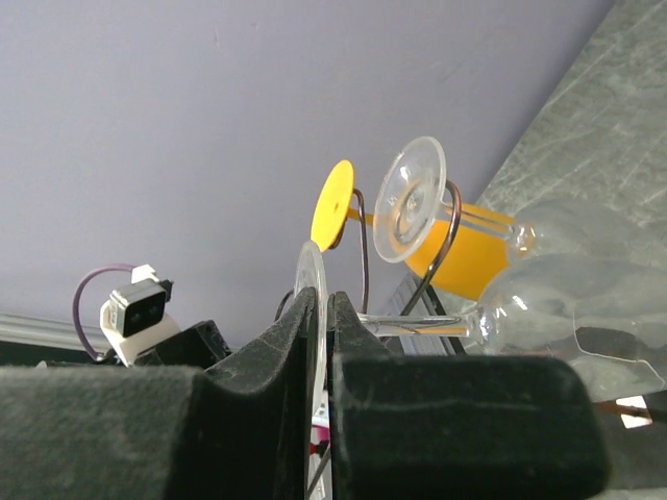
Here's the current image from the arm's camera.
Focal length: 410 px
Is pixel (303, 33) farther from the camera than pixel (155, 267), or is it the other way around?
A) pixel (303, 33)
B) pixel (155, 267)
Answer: B
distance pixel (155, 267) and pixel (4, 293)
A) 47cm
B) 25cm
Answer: B
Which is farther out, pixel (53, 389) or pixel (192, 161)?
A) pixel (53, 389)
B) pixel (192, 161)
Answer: B
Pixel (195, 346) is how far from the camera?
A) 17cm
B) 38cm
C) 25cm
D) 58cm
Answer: B
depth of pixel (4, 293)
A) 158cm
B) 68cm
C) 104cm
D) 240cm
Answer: B
